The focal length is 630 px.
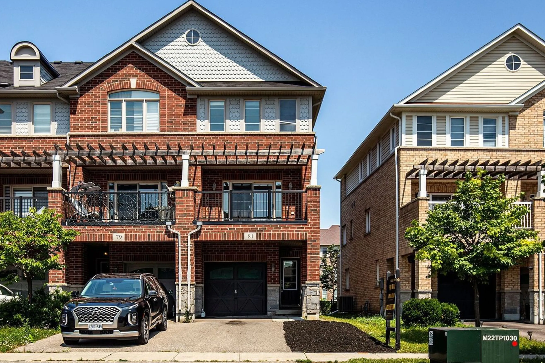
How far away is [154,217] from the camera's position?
23758 millimetres

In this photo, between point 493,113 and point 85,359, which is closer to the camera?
point 85,359

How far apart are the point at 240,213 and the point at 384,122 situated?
7.65 meters

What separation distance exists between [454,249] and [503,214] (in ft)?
5.49

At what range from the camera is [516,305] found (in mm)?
25335

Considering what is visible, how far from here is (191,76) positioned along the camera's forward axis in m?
26.3

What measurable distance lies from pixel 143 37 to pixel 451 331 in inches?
759

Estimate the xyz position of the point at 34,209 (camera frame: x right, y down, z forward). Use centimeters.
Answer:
(-724, 86, 1908)

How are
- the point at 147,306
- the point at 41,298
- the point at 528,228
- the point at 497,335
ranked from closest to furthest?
the point at 497,335, the point at 147,306, the point at 41,298, the point at 528,228

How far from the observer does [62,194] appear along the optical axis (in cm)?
2303

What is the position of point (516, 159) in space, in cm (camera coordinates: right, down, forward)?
(984, -87, 2580)

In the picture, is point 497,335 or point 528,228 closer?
point 497,335

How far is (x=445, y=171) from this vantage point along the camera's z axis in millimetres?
24953

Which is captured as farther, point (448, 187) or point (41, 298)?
point (448, 187)

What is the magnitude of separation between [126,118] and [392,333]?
13458 millimetres

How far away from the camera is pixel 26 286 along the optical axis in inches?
1022

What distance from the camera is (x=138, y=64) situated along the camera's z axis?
25108 millimetres

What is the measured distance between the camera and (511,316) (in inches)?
996

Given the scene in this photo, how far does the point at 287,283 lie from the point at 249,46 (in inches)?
409

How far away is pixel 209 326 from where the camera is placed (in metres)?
20.3

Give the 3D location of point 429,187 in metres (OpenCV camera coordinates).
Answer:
(6.59, 0.24, 26.64)

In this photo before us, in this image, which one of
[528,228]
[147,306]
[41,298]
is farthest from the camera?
[528,228]

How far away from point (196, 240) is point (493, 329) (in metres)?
13.3
